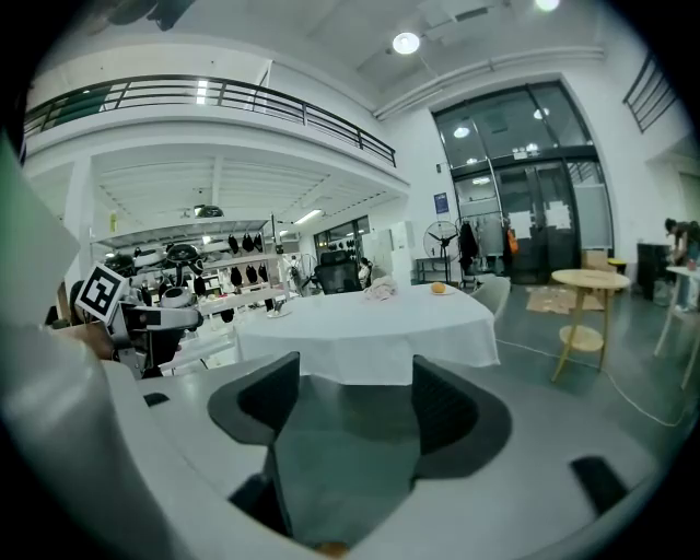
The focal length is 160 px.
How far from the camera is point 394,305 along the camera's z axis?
788 millimetres

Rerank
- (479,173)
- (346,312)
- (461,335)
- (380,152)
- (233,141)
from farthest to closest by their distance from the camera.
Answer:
(380,152) → (479,173) → (233,141) → (346,312) → (461,335)

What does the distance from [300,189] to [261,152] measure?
70.12 inches

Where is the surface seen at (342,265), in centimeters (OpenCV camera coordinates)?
(-10.7, -13.4, 194.8)

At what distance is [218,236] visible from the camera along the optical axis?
67.77 inches

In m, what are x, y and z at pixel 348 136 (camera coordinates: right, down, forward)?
(-0.069, -2.727, 2.633)

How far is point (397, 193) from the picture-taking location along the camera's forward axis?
361.6 centimetres

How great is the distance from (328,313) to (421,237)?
3.582 m

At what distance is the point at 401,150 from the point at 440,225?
7.544 feet

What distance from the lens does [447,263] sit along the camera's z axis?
317.8cm

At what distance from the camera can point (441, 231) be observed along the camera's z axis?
332.1cm

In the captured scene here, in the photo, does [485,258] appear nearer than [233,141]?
No

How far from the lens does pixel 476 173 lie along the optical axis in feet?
8.937

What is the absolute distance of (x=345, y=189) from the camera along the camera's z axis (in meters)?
3.705

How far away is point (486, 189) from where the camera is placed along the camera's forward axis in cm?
269.4

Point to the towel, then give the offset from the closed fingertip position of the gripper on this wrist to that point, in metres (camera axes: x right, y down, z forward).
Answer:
[381, 289], offset (0.178, 0.022, 0.843)

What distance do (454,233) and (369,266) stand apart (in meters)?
2.129

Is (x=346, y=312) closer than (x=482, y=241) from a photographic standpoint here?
Yes
